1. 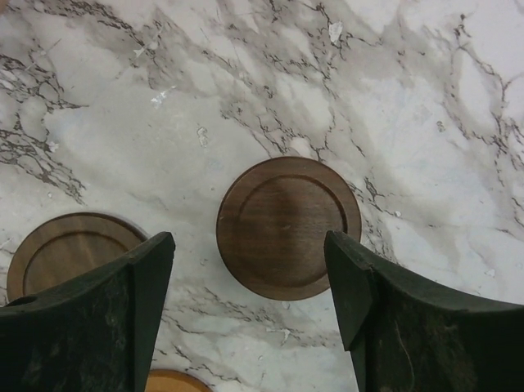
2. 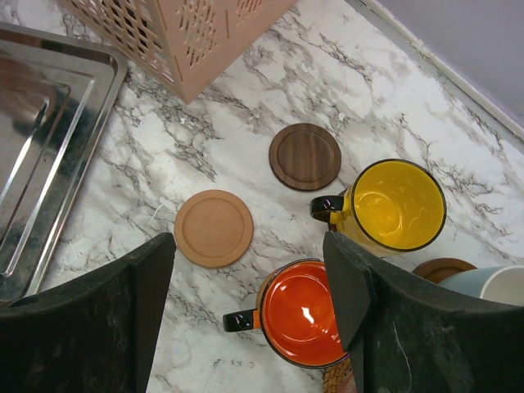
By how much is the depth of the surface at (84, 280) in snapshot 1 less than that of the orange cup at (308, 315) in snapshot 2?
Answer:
25.2 cm
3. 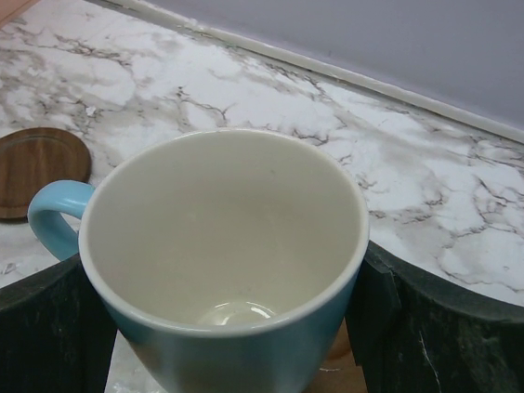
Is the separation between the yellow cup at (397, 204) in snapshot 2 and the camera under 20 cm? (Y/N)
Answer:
N
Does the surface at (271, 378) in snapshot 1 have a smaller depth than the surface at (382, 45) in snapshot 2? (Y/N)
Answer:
Y
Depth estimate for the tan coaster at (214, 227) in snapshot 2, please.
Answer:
36.9 cm
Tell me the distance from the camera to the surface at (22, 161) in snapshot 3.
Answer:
27.4 cm
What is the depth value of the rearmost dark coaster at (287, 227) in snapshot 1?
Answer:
19.9 cm
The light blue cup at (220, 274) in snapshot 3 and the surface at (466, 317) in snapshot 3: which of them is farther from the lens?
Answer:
the light blue cup at (220, 274) in snapshot 3
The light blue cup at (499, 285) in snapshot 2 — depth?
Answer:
28.0 cm
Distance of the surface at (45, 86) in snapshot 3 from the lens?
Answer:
33.3 cm
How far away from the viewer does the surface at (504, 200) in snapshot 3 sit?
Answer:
29.5 cm
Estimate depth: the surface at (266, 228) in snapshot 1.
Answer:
19.8 cm
